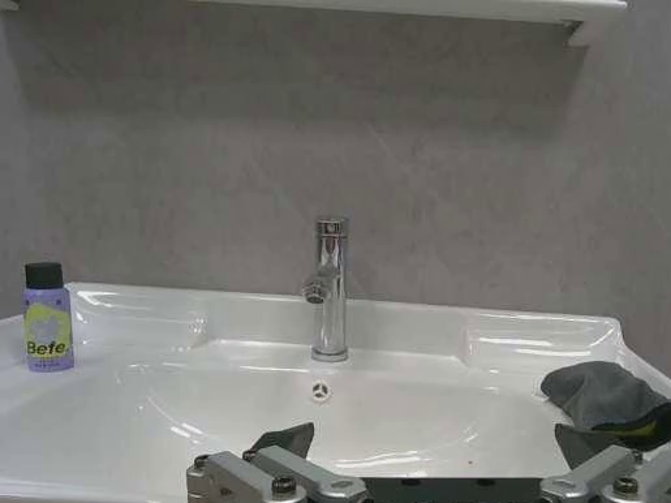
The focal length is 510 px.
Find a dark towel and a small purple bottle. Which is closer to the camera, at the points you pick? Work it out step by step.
Dark towel: pixel (610, 395), depth: about 49.6 cm
Small purple bottle: pixel (47, 334), depth: about 56.9 cm
Comparison: 49.6 < 56.9
Closer: dark towel
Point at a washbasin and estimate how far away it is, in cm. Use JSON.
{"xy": [78, 469], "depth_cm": 50.2}
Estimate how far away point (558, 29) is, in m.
0.666
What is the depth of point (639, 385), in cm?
49.8
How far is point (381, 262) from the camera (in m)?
0.739
